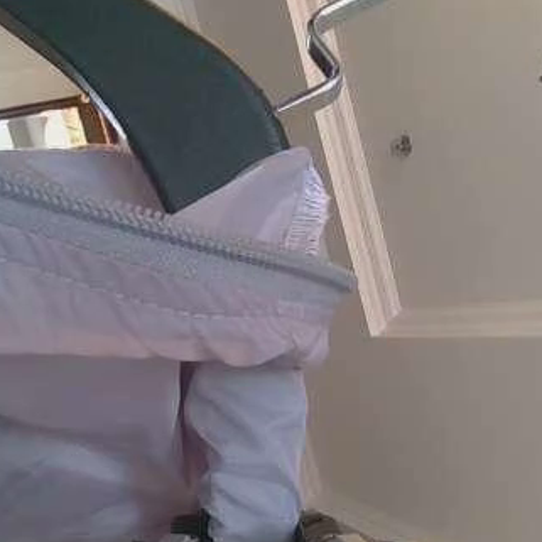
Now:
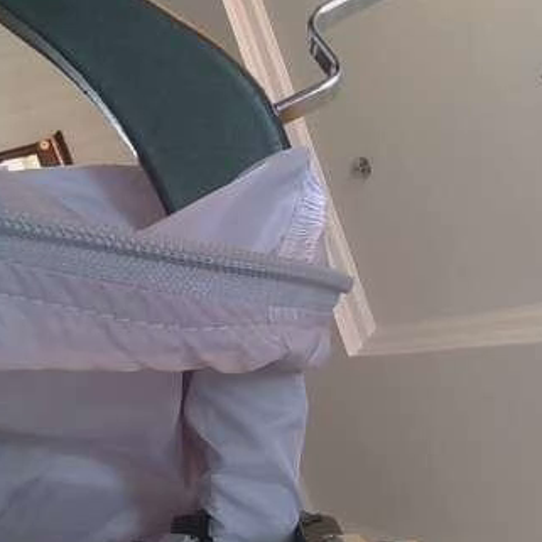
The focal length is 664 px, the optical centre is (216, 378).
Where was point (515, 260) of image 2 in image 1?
out of view
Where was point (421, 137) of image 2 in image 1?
[466, 119]
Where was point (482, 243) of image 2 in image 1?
[516, 233]
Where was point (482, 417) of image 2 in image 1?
[497, 409]
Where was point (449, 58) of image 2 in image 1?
[503, 39]
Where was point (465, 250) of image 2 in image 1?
[498, 239]
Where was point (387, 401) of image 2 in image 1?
[404, 384]
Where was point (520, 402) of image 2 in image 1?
[538, 396]
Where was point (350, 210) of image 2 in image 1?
[386, 189]
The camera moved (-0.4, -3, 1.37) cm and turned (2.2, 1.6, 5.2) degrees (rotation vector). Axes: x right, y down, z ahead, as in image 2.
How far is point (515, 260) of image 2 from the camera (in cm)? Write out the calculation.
Match in image 1: out of view, so can't triangulate
Estimated depth ≈ 213.8 cm
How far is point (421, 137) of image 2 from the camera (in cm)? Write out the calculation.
Match in image 1: (466, 119)
Lens distortion: small
Corrected for the turn = (466, 119) rotated by (-2.2, -1.6, -5.2) degrees = (419, 130)
Parallax in y = 130 − 137 = -7 px, too small to triangulate
Estimated depth ≈ 228.3 cm
